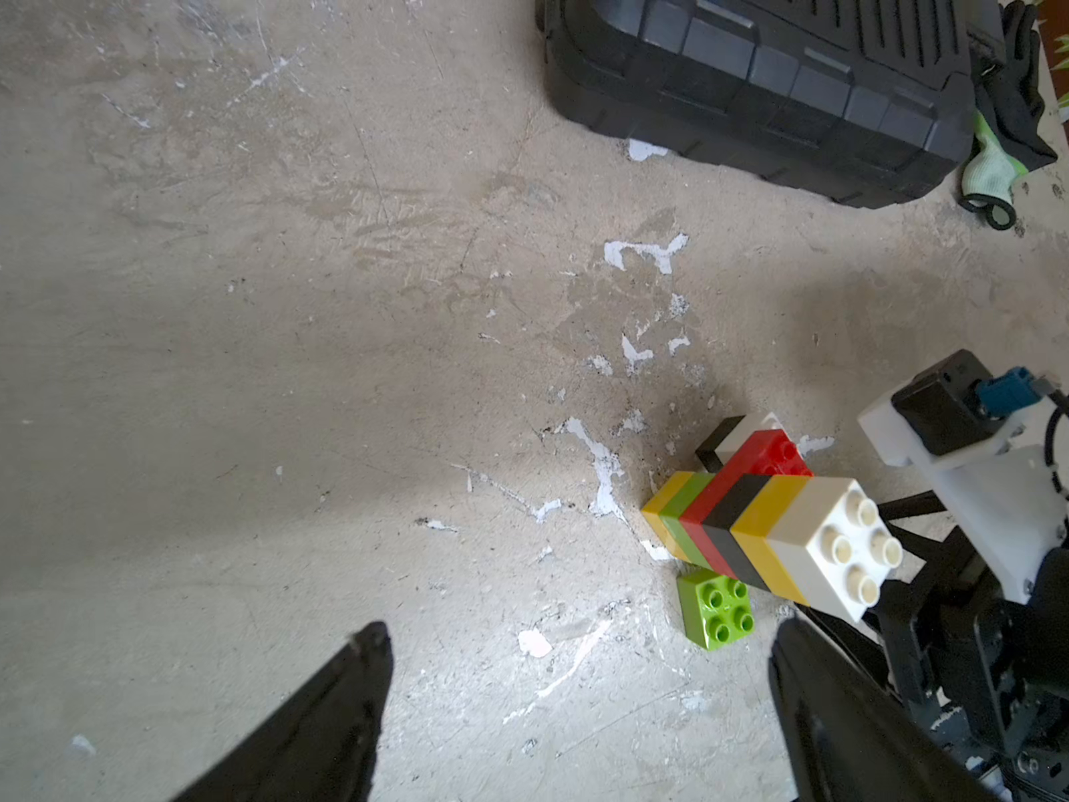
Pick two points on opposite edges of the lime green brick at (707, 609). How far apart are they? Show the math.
Physical size: about 3.6 cm
Opposite edges: (683, 614), (749, 602)
Apparent size = sqrt((749 - 683)^2 + (614 - 602)^2) = 67 px
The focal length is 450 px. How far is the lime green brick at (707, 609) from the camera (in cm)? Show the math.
Distance = focal length * physical size / apparent size = 450 * 3.6 / 67 = 24.2 cm
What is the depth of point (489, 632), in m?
0.213
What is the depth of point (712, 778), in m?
0.245
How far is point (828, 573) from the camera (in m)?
0.144
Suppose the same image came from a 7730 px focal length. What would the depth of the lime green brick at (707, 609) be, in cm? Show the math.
Distance = focal length * physical size / apparent size = 7730 * 3.6 / 67 = 415.3 cm
